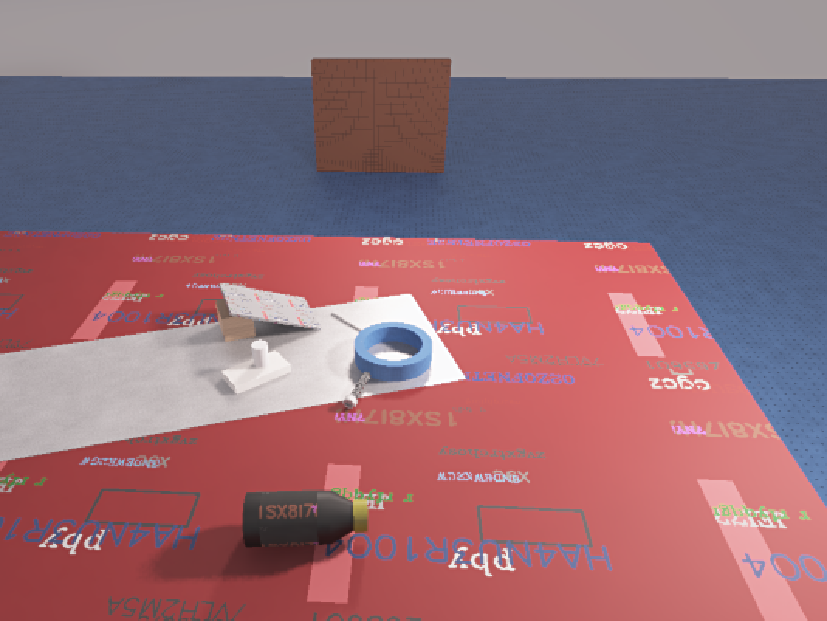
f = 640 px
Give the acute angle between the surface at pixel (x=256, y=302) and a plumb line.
~67°.
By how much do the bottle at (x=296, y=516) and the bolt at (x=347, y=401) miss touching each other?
~15.7 cm.
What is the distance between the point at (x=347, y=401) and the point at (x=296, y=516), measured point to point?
~21.0 cm.
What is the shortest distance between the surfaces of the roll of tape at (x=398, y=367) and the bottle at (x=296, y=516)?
~22.0 cm.
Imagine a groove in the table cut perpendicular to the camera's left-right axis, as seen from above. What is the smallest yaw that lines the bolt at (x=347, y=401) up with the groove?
~16°.
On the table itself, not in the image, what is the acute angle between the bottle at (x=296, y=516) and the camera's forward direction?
~83°.
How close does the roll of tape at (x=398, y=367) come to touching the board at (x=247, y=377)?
~8.4 cm.
